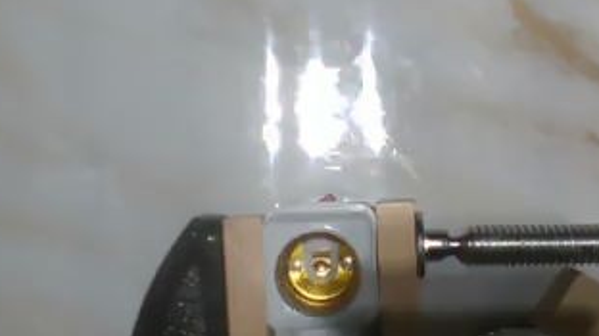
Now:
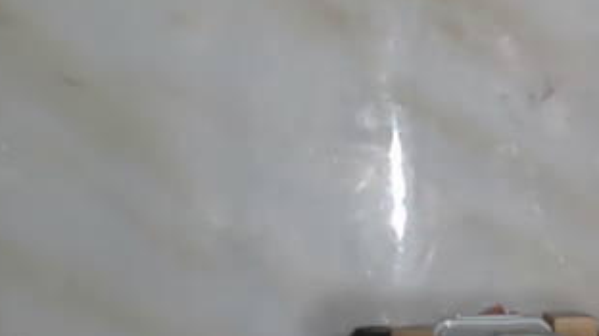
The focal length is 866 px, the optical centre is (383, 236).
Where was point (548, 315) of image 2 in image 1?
[376, 203]
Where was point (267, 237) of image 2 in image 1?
[112, 133]
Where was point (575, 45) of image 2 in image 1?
out of view
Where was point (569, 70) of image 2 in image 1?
out of view
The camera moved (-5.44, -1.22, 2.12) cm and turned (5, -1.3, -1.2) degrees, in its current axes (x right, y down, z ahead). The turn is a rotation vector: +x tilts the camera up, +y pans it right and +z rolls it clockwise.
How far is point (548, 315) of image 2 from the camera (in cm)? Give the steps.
Match in image 1: (376, 203)
Lens distortion: small
Without the rotation = (376, 203) rotated by (-5, 1.3, 1.2) degrees = (396, 279)
Parallax in x = 396 - 548 = -152 px
Pixels from centre = 396 - 383 = 13 px
Depth = (focal length * move right - pixels from centre * move ahead) / parallax = (866 * (-5.44) - 13 * 2.12) / (-152) = (-4711.04 - 27.56) / (-152) = -4738.6 / (-152) = 31.2 cm
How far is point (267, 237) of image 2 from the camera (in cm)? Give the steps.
Match in image 1: (112, 133)
Lens distortion: small
Without the rotation = (112, 133) rotated by (-5, 1.3, 1.2) degrees = (137, 204)
Parallax in x = 137 - 267 = -130 px
Pixels from centre = 137 - 383 = -246 px
Depth = (focal length * move right - pixels from centre * move ahead) / parallax = (866 * (-5.44) - (-246) * 2.12) / (-130) = (-4711.04 - (-521.52)) / (-130) = -4189.52 / (-130) = 32.2 cm
